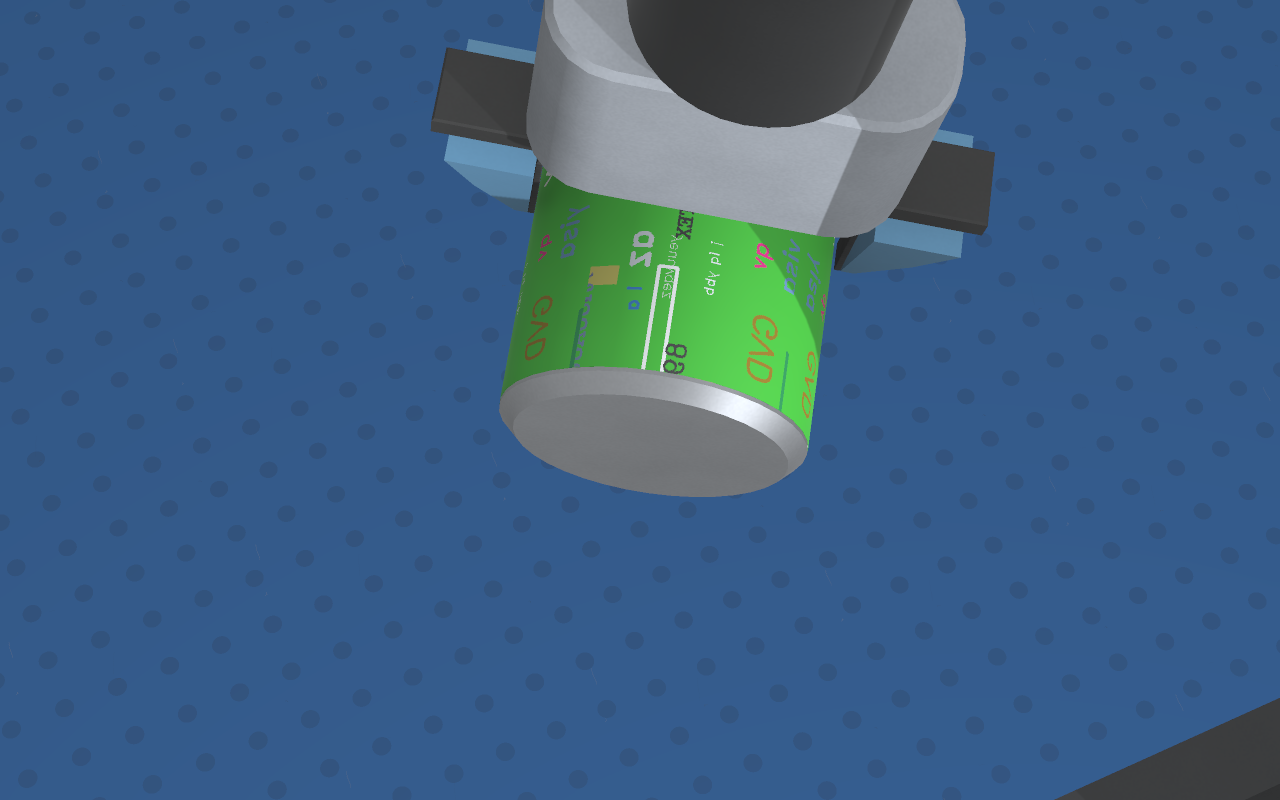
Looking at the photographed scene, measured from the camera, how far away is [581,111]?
44.3 cm

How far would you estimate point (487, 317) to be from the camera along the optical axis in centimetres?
165.3

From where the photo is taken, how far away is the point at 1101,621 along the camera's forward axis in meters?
1.550

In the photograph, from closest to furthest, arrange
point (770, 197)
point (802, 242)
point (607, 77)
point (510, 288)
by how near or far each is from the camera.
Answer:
point (607, 77) < point (770, 197) < point (802, 242) < point (510, 288)

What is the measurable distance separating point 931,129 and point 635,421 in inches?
4.15

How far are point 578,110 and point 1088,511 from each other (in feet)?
3.943

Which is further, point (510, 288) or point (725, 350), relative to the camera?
point (510, 288)

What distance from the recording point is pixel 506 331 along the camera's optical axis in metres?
1.647

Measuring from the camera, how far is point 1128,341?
1.651 m

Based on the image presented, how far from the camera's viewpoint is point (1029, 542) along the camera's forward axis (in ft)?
5.171

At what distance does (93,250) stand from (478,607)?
42.1 centimetres

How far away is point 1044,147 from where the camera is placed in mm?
1728

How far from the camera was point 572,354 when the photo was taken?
0.492 metres

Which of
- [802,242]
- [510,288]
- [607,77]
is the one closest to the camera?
[607,77]

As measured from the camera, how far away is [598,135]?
45.0cm

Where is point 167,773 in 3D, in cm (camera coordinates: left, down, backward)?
(32.3, 25.5, -149.1)

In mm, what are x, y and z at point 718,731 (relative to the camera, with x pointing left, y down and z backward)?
(-54, 229, -1510)

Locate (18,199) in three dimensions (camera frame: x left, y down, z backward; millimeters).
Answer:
(482, -155, -1693)

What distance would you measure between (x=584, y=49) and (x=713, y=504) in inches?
46.02

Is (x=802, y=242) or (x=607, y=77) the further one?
(x=802, y=242)

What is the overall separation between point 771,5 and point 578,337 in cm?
13.0

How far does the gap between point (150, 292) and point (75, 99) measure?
19.1cm

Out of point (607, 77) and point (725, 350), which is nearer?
point (607, 77)
